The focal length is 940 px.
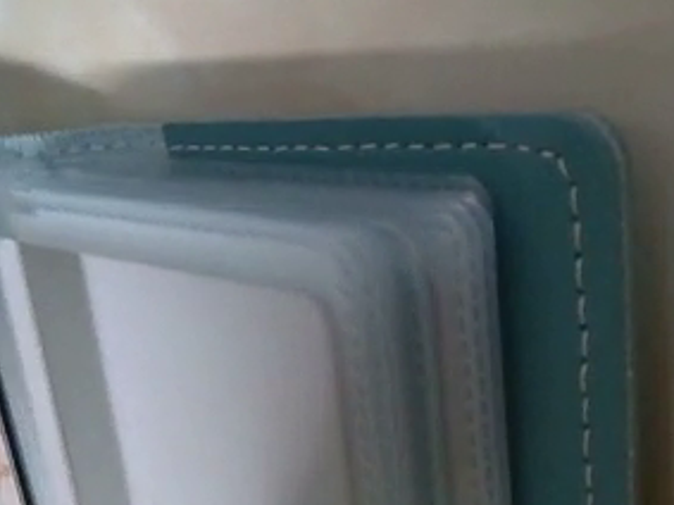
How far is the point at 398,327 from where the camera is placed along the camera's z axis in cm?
7.7

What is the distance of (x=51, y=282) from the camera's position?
0.350ft

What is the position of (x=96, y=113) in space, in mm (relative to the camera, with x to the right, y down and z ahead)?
(-31, -18, 125)

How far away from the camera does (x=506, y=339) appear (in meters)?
0.08

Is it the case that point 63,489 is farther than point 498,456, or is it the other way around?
point 63,489

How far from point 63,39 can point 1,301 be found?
3.5cm

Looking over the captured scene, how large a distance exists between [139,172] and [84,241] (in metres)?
0.01

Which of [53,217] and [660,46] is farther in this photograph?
[53,217]

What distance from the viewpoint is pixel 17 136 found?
5.15 inches

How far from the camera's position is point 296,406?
0.273ft

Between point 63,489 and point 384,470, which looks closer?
point 384,470

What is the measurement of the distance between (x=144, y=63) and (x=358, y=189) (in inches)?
1.70

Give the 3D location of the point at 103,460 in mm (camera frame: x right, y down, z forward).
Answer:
(-27, 25, 110)

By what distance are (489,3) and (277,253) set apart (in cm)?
2.9

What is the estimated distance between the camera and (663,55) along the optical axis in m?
0.07

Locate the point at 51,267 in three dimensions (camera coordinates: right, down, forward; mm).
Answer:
(-31, 2, 106)

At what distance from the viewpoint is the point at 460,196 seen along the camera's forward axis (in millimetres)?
79

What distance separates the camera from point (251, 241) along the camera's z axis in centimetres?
8.2

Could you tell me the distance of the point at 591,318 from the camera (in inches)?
3.04

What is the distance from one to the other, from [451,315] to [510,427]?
0.01m
